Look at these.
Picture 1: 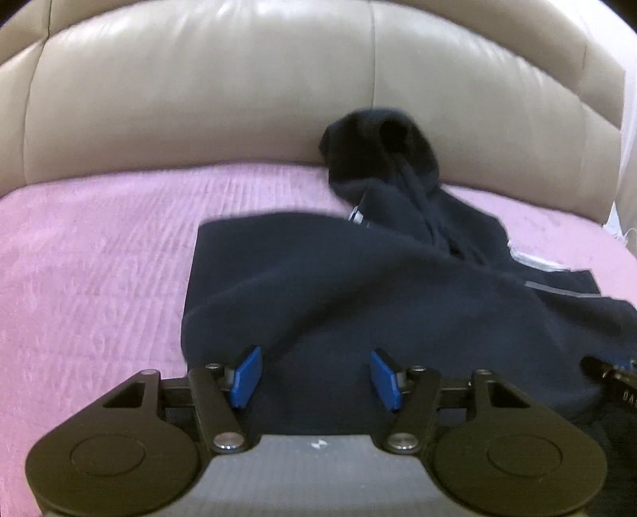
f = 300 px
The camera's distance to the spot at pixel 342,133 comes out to thirty-four centimetres.
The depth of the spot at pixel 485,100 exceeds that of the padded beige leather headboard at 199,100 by five centimetres.
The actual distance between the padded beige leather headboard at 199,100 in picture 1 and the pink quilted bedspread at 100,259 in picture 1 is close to twenty-seven centimetres.
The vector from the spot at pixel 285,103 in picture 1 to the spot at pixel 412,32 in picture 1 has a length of twenty-six centimetres.
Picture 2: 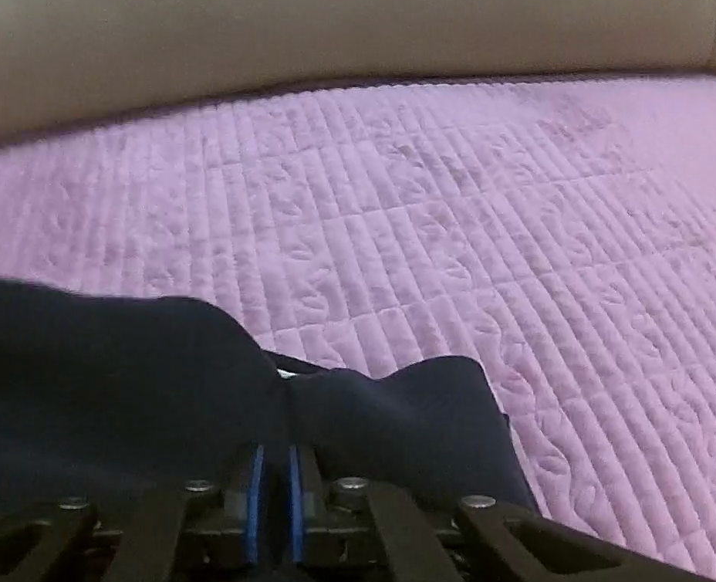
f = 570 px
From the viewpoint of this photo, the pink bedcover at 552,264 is twenty-six centimetres away.
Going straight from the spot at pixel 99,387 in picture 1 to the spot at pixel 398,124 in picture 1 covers forty-one centimetres.
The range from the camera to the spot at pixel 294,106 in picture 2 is thirty-eight centimetres.
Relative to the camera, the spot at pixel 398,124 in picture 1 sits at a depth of thirty-three centimetres.
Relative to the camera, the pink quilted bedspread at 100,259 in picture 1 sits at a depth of twenty-five centimetres.
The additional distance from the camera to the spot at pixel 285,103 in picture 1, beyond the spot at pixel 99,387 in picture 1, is twenty-three centimetres.
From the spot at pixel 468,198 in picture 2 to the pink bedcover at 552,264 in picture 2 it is six centimetres.
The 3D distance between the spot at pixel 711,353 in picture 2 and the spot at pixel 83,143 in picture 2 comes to forty centimetres.
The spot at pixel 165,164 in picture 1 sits forty centimetres from the camera.
